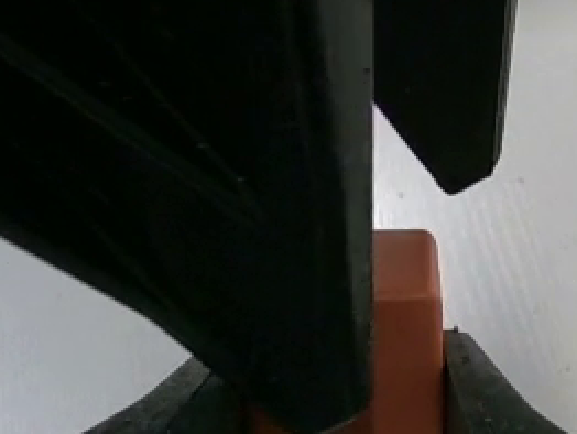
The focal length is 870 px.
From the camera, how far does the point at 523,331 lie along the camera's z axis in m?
0.31

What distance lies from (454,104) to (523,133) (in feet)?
0.66

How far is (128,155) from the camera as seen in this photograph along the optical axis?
0.10 metres

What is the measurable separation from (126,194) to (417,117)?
3.18 inches

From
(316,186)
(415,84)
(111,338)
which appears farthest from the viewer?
(111,338)

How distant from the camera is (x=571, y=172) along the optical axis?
1.116 feet

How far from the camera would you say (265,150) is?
91 millimetres

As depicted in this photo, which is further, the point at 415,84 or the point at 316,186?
the point at 415,84

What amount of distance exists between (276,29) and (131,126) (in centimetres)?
2.1

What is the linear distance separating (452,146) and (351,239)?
74 mm

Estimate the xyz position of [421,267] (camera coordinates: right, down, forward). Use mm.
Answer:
(21, 8, 132)

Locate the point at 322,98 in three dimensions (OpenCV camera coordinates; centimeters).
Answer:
(0.4, -1.2, 8.6)

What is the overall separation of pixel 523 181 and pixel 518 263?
0.117 ft

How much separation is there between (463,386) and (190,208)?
0.04 m

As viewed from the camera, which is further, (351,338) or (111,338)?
(111,338)

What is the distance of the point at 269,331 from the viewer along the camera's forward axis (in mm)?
107

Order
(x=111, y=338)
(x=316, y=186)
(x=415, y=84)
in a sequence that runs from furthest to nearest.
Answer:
(x=111, y=338), (x=415, y=84), (x=316, y=186)

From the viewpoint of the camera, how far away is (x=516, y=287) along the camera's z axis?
0.32 m

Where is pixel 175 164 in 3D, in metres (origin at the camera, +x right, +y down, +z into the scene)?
(-0.012, -0.006, 0.095)

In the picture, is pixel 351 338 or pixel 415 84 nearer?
pixel 351 338

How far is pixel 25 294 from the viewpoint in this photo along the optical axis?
34.1 cm

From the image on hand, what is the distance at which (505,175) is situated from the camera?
13.48 inches

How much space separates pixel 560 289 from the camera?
319 millimetres
